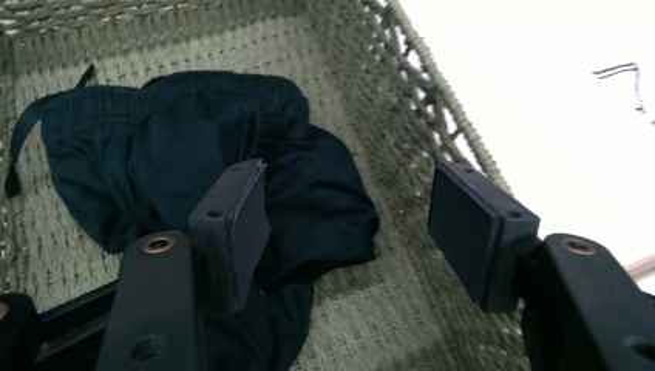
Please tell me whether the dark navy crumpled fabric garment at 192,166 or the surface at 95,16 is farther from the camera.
surface at 95,16
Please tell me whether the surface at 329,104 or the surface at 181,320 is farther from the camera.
surface at 329,104
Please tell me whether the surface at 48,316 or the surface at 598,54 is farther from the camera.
surface at 598,54
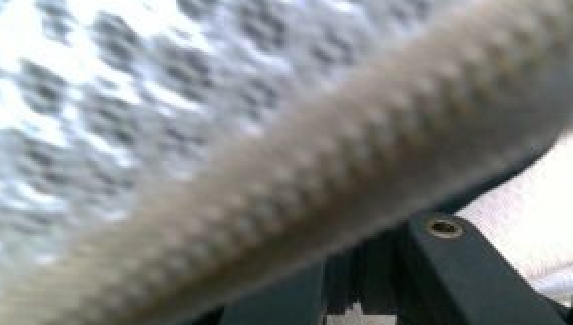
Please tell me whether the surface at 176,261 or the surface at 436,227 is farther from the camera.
surface at 436,227
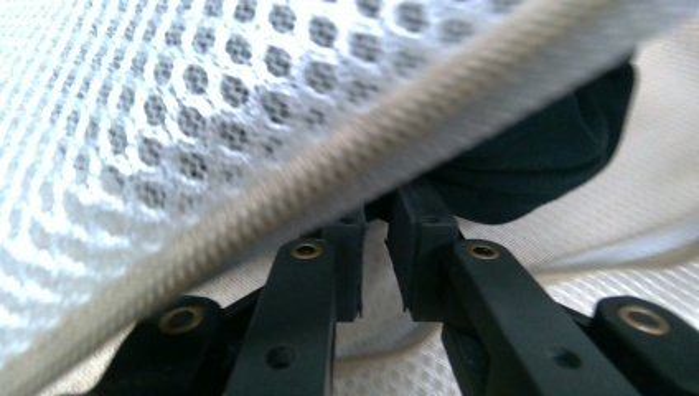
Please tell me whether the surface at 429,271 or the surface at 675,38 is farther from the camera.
surface at 675,38
